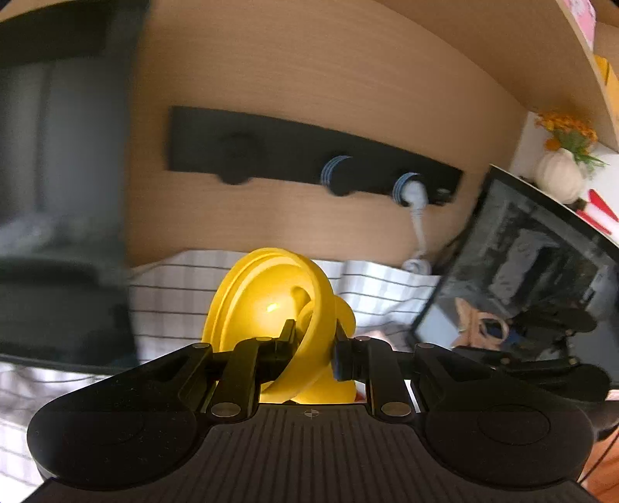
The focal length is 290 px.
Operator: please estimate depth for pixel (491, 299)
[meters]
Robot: The distance from the camera to pixel (491, 299) is 0.432 meters.
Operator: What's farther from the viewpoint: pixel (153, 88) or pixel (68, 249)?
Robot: As for pixel (153, 88) and pixel (68, 249), the farther away is pixel (153, 88).
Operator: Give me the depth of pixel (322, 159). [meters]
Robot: The distance between the lens and pixel (322, 159) is 0.366 meters.
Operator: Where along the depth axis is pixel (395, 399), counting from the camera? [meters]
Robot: Pixel (395, 399) lies at roughly 0.063 meters from the camera.
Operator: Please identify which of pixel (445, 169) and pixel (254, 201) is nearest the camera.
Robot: Pixel (445, 169) and pixel (254, 201) differ in depth, and the closer of them is pixel (254, 201).
